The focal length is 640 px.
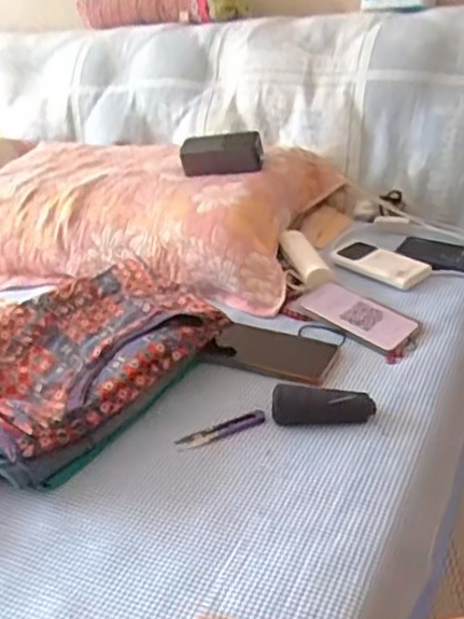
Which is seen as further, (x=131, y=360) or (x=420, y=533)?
(x=131, y=360)

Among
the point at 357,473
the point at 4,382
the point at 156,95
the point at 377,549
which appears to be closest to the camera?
the point at 377,549

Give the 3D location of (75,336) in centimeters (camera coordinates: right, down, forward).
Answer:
(-17.7, 3.3, 74.5)

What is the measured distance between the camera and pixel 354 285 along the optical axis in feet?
2.960

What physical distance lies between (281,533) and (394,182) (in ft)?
2.358

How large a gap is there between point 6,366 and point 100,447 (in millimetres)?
137

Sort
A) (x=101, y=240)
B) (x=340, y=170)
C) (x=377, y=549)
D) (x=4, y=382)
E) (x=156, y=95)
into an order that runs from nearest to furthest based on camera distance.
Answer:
(x=377, y=549), (x=4, y=382), (x=101, y=240), (x=340, y=170), (x=156, y=95)

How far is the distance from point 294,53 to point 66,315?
2.383 ft

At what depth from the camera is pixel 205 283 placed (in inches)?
36.67

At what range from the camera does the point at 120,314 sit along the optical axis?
774 millimetres

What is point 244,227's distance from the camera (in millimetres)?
933

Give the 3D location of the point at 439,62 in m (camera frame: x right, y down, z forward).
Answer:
(0.357, -0.417, 1.103)

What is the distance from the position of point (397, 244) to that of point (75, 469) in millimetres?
639

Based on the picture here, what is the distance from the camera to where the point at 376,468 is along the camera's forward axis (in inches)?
24.11

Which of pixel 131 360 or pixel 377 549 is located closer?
pixel 377 549

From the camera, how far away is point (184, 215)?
0.955 m

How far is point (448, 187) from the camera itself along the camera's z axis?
1.110 m

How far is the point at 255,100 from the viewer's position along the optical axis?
1.200 m

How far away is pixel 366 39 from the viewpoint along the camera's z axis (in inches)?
45.36

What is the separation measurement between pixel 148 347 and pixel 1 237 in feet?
1.705

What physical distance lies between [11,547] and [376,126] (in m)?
0.890

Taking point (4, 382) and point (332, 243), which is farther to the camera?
point (332, 243)

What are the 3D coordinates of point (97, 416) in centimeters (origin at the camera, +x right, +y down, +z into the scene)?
(-14.0, 11.3, 67.1)
